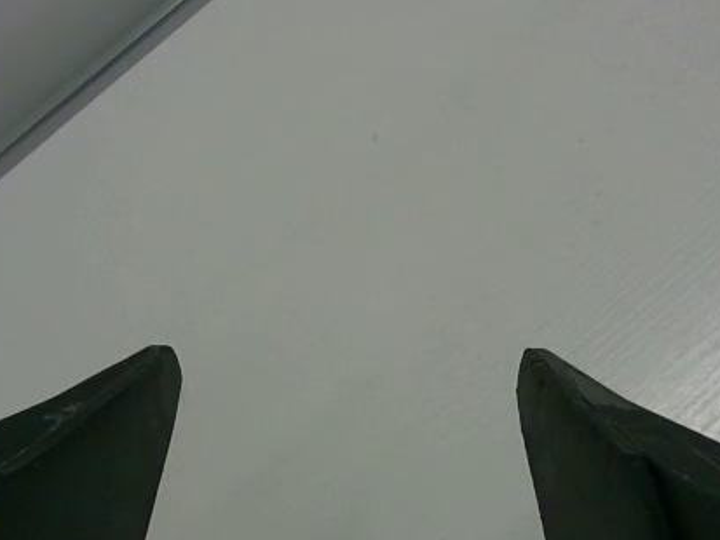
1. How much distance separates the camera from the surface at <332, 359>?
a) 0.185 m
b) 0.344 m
b
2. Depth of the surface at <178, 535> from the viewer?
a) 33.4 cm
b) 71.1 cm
a
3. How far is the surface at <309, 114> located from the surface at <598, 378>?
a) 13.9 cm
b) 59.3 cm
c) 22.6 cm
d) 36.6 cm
c
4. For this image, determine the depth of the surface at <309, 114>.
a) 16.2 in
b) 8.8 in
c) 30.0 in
a
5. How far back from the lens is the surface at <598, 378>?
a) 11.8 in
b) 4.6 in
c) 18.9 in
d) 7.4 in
a
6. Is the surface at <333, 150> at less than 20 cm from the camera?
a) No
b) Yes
a
